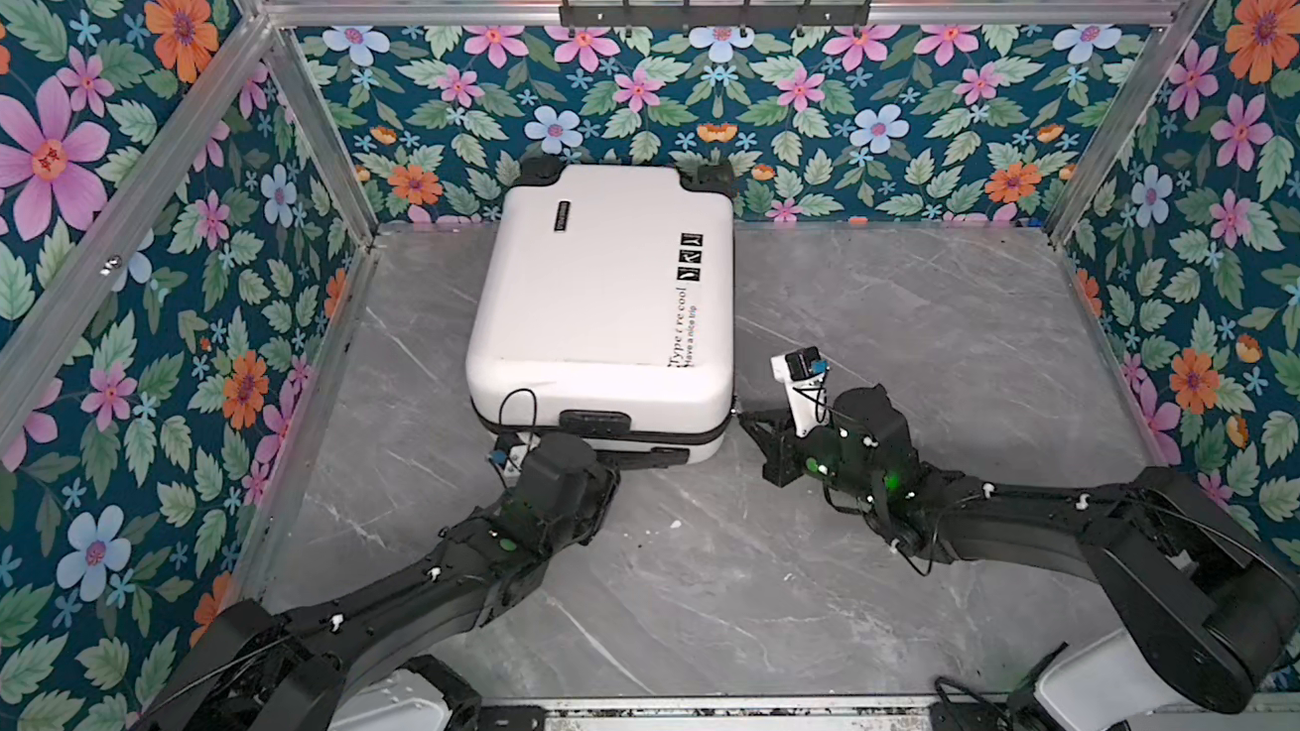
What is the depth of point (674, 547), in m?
0.892
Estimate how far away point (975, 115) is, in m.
1.095
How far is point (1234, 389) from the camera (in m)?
0.892
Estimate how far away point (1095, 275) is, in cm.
118.0
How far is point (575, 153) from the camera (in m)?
1.144
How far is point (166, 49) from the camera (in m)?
0.801
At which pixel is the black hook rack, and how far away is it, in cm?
(624, 15), 93.6 cm
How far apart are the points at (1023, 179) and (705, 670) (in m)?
0.892
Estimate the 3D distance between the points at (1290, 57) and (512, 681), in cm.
109.7
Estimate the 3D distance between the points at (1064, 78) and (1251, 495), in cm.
59.2
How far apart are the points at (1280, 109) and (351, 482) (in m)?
1.196
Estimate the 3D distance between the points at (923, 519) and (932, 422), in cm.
37.0
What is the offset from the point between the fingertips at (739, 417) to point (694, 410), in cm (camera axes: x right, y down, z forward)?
-5.7, -1.8, -6.0
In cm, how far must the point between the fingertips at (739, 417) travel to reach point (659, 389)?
13.1
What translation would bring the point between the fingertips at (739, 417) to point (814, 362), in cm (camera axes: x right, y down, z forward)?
7.0, -7.5, -10.3
